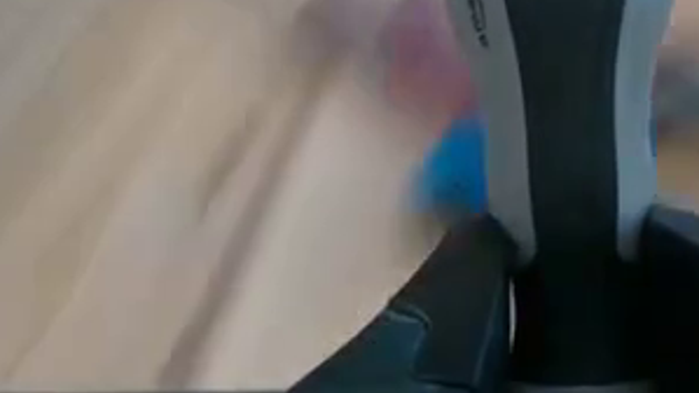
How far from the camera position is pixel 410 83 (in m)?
0.288

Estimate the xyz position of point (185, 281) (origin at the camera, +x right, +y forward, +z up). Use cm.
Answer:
(-4.6, 24.1, -2.4)

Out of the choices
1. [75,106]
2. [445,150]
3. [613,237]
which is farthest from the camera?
[75,106]

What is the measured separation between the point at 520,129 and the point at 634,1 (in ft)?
0.072

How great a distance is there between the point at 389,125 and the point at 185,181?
0.234 feet

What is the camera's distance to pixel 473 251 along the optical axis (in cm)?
8.9

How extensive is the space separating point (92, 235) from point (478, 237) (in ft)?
0.585

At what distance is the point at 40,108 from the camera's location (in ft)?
0.894

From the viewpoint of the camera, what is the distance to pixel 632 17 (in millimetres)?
89

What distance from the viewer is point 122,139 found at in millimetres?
268

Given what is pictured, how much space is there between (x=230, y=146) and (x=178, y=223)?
0.108ft

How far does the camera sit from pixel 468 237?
0.095 metres

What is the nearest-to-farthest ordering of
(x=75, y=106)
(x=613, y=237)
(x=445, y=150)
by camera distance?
(x=613, y=237), (x=445, y=150), (x=75, y=106)

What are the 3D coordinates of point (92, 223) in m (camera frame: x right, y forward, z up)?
(-0.075, 0.250, -0.007)

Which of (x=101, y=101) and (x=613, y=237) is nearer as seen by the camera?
(x=613, y=237)

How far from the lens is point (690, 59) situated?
312mm

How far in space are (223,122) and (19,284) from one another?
7.8 centimetres

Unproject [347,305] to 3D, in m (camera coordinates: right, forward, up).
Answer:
(0.000, 0.240, -0.033)

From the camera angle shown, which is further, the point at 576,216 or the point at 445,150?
the point at 445,150

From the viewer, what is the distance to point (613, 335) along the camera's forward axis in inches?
3.51

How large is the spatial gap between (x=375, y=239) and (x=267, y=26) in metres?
0.101

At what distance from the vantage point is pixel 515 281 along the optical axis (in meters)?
0.094
